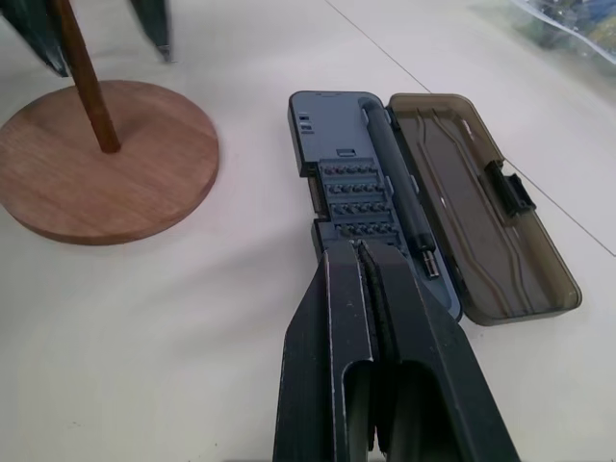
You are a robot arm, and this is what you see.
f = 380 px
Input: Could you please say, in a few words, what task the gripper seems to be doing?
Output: Reaching for the open case
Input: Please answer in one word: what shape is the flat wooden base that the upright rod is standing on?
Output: Round
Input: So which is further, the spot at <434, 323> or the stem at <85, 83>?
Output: stem at <85, 83>
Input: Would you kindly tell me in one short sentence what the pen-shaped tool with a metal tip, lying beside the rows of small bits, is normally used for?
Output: It is normally used for turning screws.
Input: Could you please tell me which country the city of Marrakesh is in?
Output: Morocco
